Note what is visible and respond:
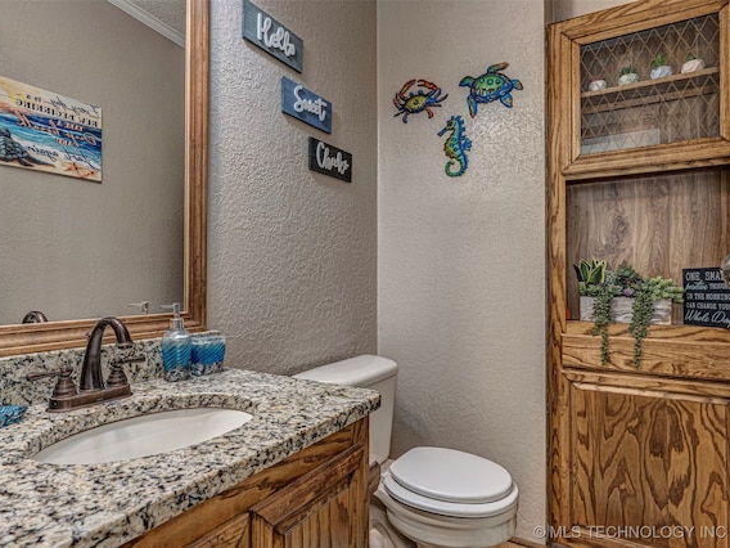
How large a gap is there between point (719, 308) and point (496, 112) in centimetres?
108

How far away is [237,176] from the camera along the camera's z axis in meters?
1.32

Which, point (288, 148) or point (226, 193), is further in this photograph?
point (288, 148)

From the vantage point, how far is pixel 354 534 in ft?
2.85

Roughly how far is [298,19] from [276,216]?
736 mm

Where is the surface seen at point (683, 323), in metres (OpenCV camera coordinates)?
(1.16, 0.18, 1.63)

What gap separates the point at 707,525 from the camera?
151cm

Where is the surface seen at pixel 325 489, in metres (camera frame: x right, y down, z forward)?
(-0.07, 0.38, 0.78)

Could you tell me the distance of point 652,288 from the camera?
1.66m

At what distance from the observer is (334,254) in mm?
1777

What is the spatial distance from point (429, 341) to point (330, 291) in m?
0.55

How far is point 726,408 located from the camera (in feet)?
4.88

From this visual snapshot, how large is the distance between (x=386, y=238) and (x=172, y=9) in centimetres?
125

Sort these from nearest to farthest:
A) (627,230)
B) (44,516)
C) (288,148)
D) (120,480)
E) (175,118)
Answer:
(44,516) < (120,480) < (175,118) < (288,148) < (627,230)

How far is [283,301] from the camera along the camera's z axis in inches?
59.0

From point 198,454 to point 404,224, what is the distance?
1.58 metres

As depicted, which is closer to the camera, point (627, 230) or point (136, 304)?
point (136, 304)

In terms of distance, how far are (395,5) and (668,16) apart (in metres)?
1.13

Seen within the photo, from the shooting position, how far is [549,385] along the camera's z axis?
1762 mm

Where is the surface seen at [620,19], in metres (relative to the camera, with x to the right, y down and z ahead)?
(0.95, -0.95, 1.66)

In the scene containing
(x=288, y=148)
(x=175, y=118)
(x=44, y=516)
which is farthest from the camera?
(x=288, y=148)

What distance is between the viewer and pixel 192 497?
53 cm

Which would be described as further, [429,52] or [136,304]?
[429,52]
